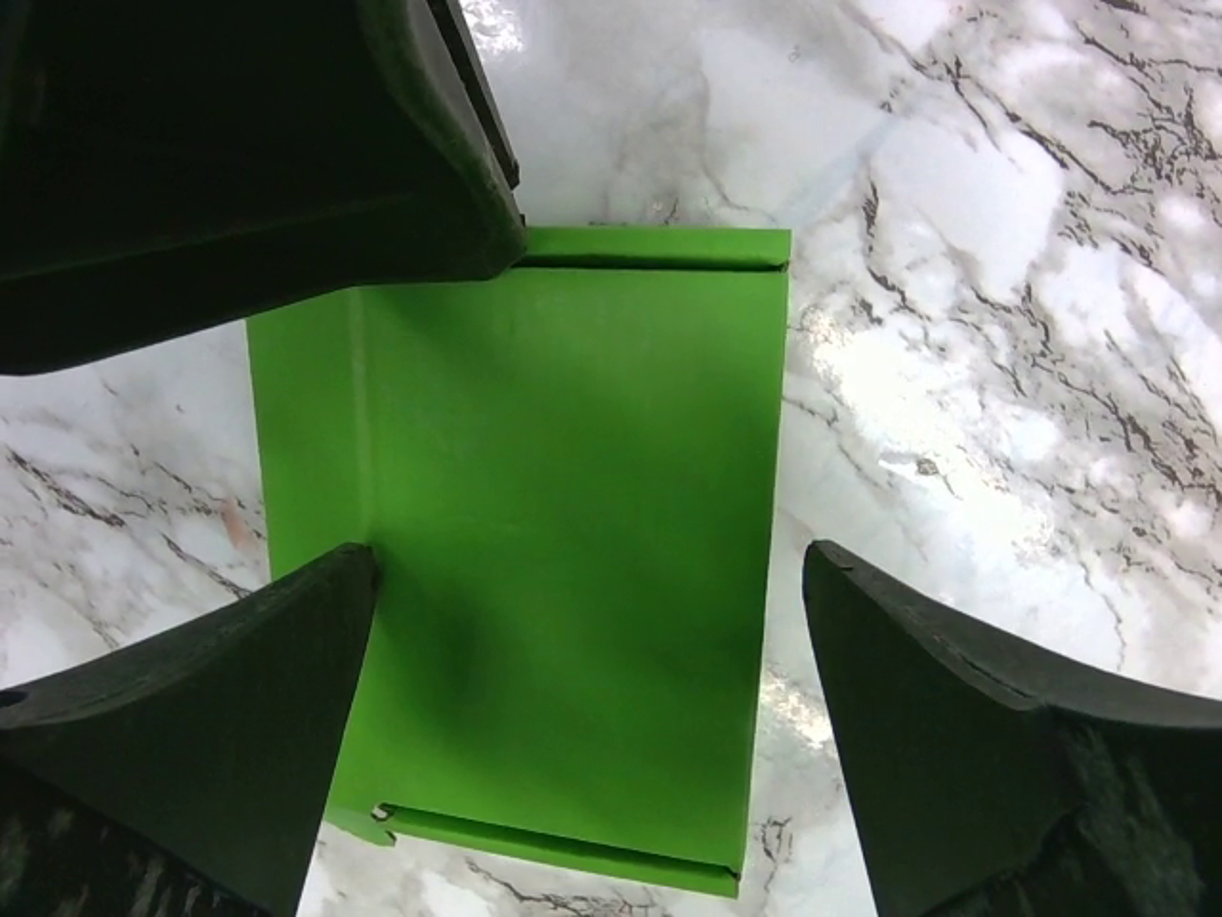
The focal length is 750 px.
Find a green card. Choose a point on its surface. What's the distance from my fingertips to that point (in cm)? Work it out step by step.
Where the fingertips would meet: at (585, 561), depth ≈ 14.9 cm
Green card: at (545, 438), depth ≈ 13.8 cm
Ahead = object depth - fingertip depth = 13.8 - 14.9 = -1.1 cm
Right of the fingertips ≈ -0.7 cm
Down from the fingertips ≈ -2.4 cm
Distance = sqrt(ahead^2 + right^2 + down^2) = sqrt((-1.1)^2 + (-0.7)^2 + (-2.4)^2) = 2.7 cm
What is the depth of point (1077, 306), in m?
0.159
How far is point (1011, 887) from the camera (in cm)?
7.4
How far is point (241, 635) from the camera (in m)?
0.099
